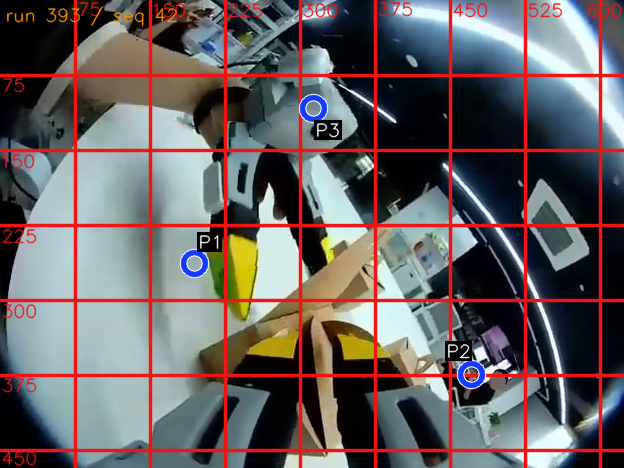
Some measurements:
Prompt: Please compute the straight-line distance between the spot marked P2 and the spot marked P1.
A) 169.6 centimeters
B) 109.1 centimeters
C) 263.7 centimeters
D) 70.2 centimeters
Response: C

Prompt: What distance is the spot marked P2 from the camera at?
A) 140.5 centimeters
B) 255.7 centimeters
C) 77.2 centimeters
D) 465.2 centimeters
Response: A

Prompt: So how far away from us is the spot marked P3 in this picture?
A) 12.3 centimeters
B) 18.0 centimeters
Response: A

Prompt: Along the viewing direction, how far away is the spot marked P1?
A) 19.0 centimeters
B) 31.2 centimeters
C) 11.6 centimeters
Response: A

